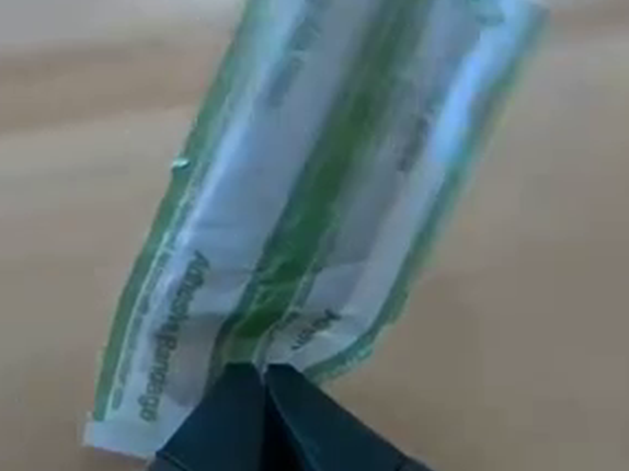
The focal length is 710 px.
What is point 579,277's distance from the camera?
0.467ft

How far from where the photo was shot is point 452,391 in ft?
0.409

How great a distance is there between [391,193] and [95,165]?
5.7 centimetres

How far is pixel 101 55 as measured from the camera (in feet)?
0.475

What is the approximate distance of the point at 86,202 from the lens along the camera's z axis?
127 millimetres

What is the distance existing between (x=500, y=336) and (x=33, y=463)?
0.083 meters

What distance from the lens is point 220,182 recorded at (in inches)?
4.08

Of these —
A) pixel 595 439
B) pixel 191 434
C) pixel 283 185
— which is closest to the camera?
pixel 191 434

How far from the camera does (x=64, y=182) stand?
0.420 feet

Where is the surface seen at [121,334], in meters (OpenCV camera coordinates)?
(-0.031, 0.016, 0.110)

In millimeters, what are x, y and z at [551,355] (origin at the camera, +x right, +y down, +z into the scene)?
(41, 22, 133)

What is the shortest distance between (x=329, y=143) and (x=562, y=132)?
7.3 centimetres

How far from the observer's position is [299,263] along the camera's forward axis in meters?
0.109

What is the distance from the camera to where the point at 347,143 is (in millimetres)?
108

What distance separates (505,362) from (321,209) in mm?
47

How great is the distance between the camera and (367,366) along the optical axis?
12.3 centimetres

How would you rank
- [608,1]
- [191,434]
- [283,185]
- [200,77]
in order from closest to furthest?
[191,434] < [283,185] < [200,77] < [608,1]

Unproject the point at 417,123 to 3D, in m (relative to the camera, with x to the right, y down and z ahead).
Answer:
(0.015, -0.016, 0.110)

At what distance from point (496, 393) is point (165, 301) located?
60 mm

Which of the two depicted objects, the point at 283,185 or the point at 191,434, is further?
the point at 283,185

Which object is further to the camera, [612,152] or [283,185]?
[612,152]

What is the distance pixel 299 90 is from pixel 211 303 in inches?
1.32

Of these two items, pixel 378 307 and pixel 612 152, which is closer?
pixel 378 307
